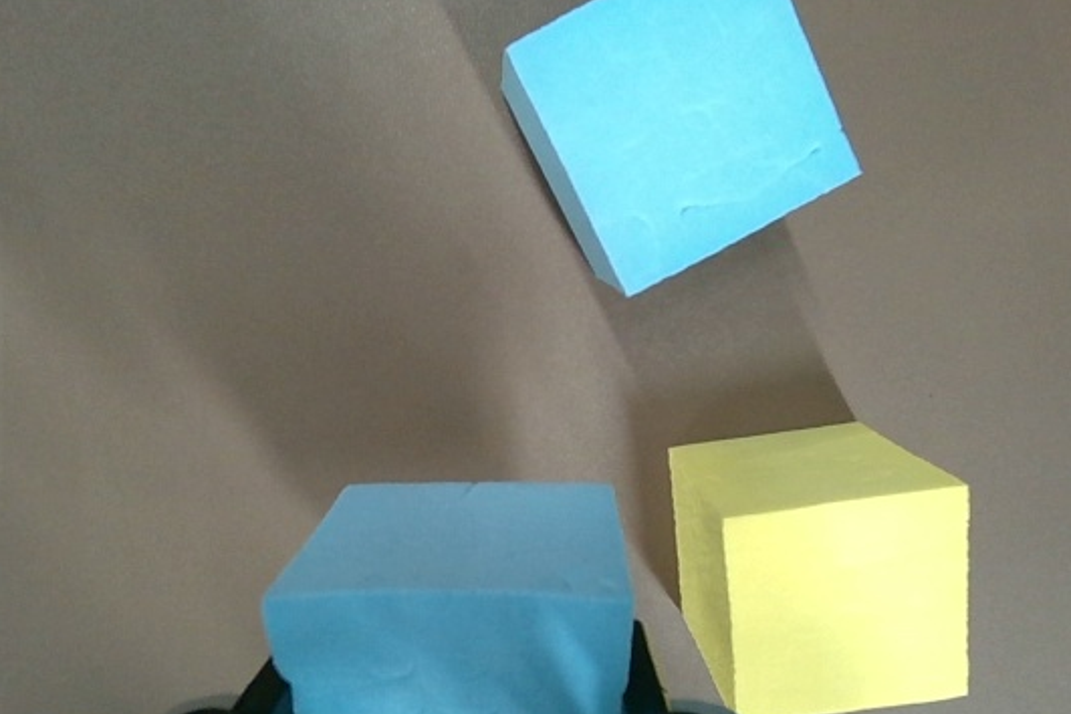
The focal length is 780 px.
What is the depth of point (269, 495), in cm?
24.9
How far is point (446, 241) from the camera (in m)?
0.233
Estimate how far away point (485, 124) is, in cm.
22.6
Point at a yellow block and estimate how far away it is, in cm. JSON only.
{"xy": [821, 541], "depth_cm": 19.3}
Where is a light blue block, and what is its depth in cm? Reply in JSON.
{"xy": [674, 109], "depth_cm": 17.1}
